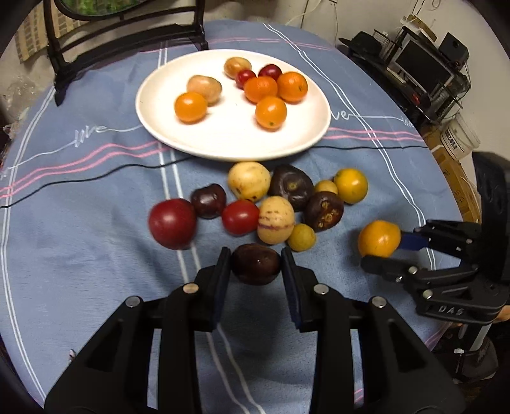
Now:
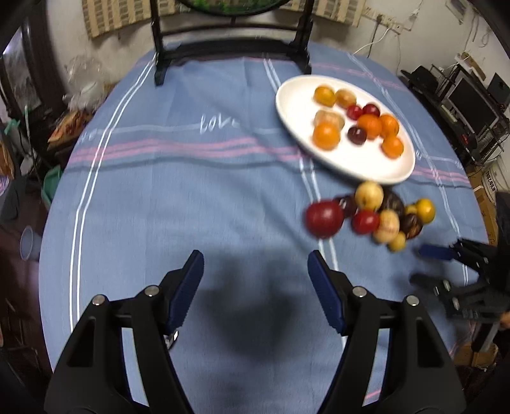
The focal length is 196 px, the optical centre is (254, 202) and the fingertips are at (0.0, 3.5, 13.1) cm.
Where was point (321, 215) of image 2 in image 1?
[160, 220]
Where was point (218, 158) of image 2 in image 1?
[82, 173]
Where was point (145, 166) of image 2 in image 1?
[30, 196]
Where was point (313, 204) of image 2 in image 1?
[154, 207]
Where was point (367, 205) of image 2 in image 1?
[242, 193]
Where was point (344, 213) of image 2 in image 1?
[202, 212]
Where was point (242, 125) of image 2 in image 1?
[108, 129]
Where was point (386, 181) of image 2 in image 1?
[277, 154]
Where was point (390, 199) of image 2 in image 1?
[286, 179]
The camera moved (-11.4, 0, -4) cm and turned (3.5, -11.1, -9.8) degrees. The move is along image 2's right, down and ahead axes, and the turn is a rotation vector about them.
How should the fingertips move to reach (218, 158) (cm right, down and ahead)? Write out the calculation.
In image 1: (82, 173)
Lens distortion: too large to triangulate
Depth ≈ 24.0 cm
Right of the camera ≈ -4.6 cm
Down from the camera ≈ -5.5 cm
Offset = (right, down, depth) - fingertips = (-4.6, -5.5, 24.0) - (0.0, 3.5, 13.1) = (-4.6, -9.0, 10.9) cm
If I closed now, would that point be between the fingertips? no
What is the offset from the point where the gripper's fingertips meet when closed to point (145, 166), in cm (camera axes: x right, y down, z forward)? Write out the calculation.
In image 1: (30, 196)
Lens distortion: too large to triangulate
Depth ≈ 22.2 cm
Right of the camera ≈ -14.2 cm
Down from the camera ≈ -4.7 cm
Offset = (right, down, depth) - fingertips = (-14.2, -4.7, 22.2) - (0.0, 3.5, 13.1) = (-14.2, -8.2, 9.1) cm
If I closed now, would that point be between the fingertips? no
